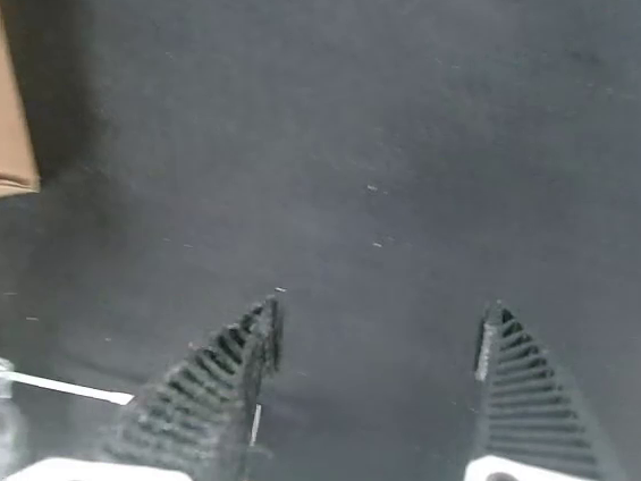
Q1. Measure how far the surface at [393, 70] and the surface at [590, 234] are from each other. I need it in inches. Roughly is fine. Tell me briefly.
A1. Measured point to point, the surface at [393, 70] and the surface at [590, 234] are 5 inches apart.

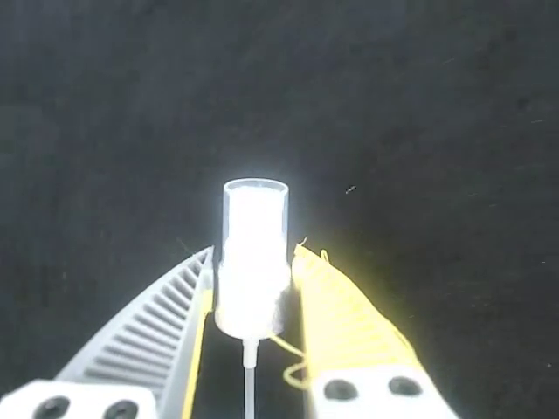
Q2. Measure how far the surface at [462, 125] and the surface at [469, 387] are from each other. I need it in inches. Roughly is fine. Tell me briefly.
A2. Measured point to point, the surface at [462, 125] and the surface at [469, 387] are 4 inches apart.

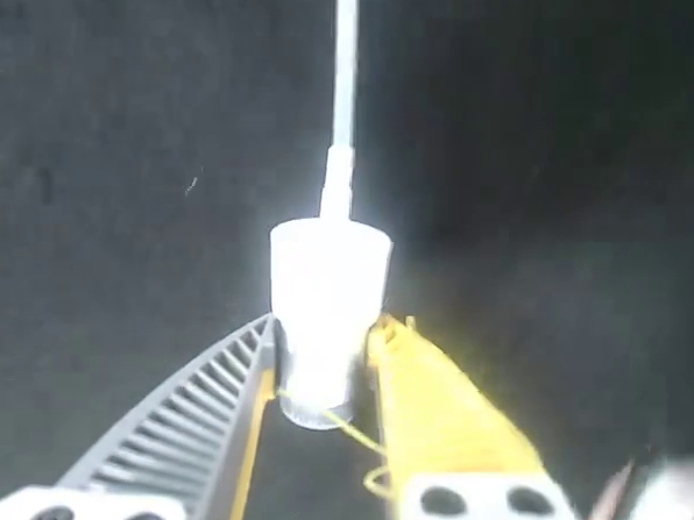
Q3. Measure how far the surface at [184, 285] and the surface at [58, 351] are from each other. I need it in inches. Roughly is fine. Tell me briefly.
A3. Measured point to point, the surface at [184, 285] and the surface at [58, 351] are 2 inches apart.

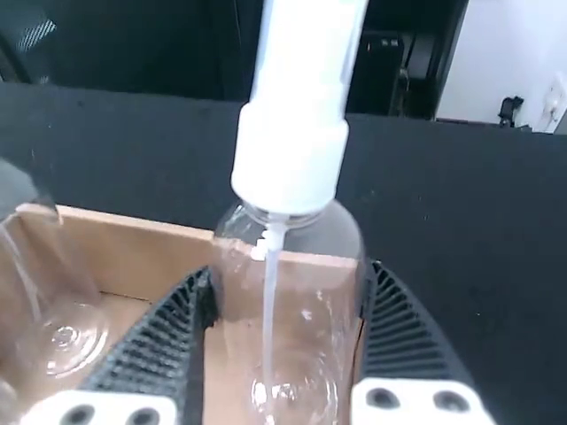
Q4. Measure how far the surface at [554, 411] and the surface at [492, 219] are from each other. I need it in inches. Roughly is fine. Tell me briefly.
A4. Measured point to point, the surface at [554, 411] and the surface at [492, 219] are 4 inches apart.

